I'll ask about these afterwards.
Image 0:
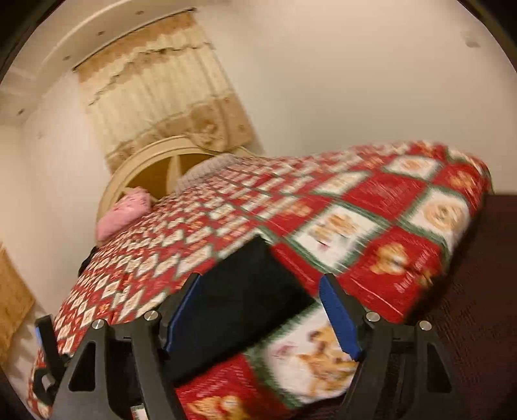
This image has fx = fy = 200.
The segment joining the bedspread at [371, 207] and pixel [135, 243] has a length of ninety-four centimetres.
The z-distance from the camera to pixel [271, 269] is nineteen centimetres.
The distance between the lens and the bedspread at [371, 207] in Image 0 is twenty centimetres.
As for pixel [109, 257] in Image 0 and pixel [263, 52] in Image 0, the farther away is pixel [263, 52] in Image 0.
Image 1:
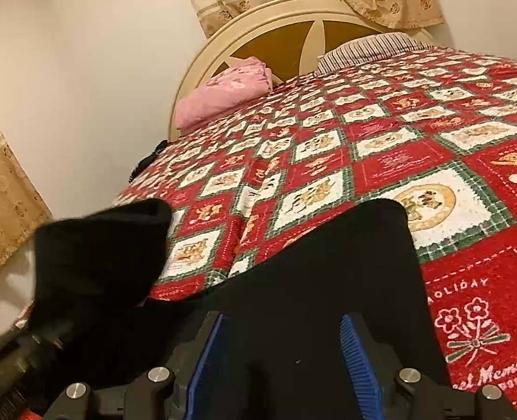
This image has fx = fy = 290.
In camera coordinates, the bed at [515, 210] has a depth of twelve centimetres.
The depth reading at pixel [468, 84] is forty-four centimetres.
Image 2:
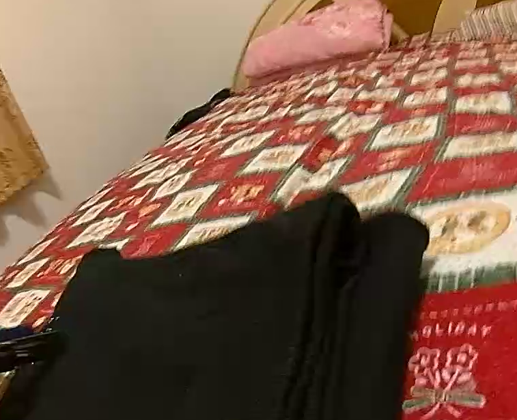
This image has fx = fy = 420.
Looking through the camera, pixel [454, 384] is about twelve centimetres away.
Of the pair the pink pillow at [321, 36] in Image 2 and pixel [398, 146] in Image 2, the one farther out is the pink pillow at [321, 36] in Image 2.
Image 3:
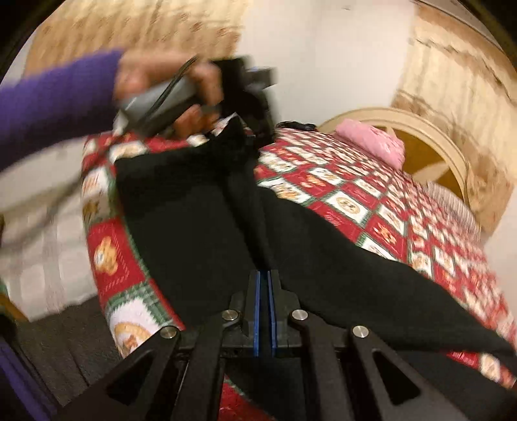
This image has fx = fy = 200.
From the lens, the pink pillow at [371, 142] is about one hundred fifteen centimetres away.
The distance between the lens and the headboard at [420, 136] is one hundred thirteen centimetres.
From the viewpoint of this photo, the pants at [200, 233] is nineteen centimetres away.
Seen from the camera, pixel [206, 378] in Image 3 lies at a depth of four centimetres.
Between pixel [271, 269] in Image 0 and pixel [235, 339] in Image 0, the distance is eight centimetres.
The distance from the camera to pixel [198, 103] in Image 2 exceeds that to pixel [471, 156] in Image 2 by one hundred ninety-eight centimetres.
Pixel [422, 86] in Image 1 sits fifty-four centimetres from the camera.
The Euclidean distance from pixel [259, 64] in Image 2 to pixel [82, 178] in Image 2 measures ninety-five centimetres.
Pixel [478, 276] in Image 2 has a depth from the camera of sixteen centimetres.
